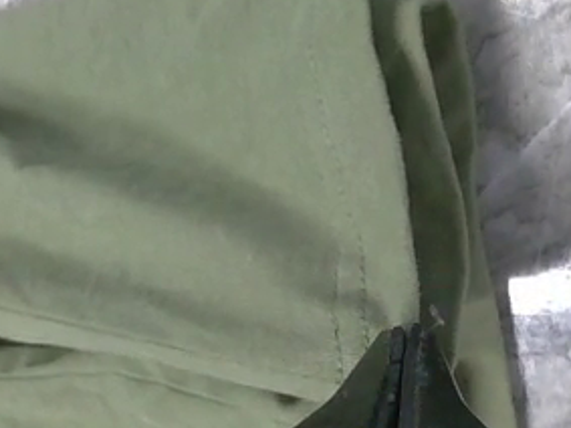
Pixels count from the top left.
Depth of the surface at (128, 372) from the viewer? Reply in plain English.
10.1 inches.
how much deeper in the frame is the surface at (134, 297) than the surface at (432, 81)
Reply in plain English.
Around 2.5 inches, I think.
closer to camera: the surface at (319, 368) or the surface at (384, 346)? Reply in plain English.
It's the surface at (384, 346).
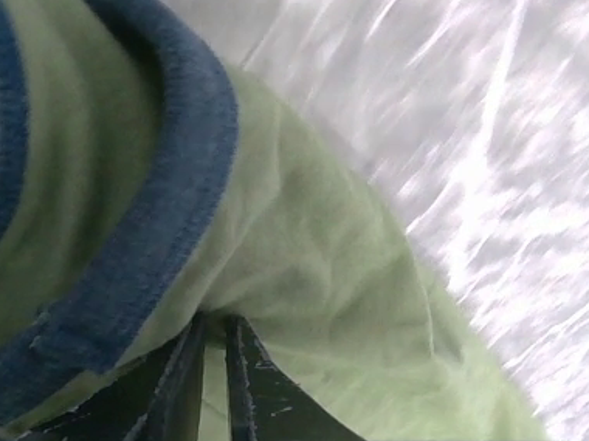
Depth of the surface at (104, 438) from the viewer? Reply in plain English.
2.9 inches.
how much deeper in the frame is the surface at (372, 28) than the surface at (92, 335)
Reply in plain English.
Around 1.2 inches, I think.
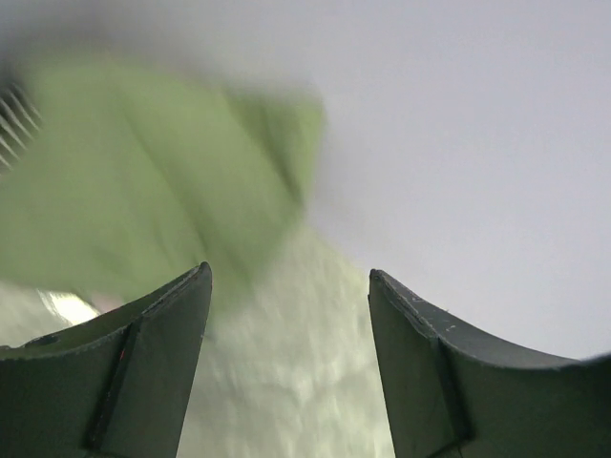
Depth of the surface at (84, 349) from the viewer? Reply in plain English.
2.7 inches.
how much deeper in the frame is the surface at (308, 443) than the surface at (406, 361)
Reply in plain English.
Around 11.1 inches, I think.
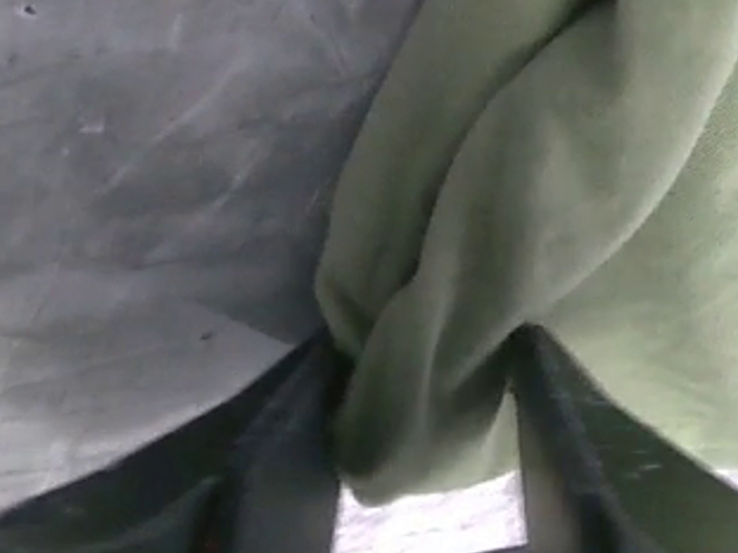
Depth of the surface at (720, 523) from the viewer? Reply in plain English.
2.8 inches.
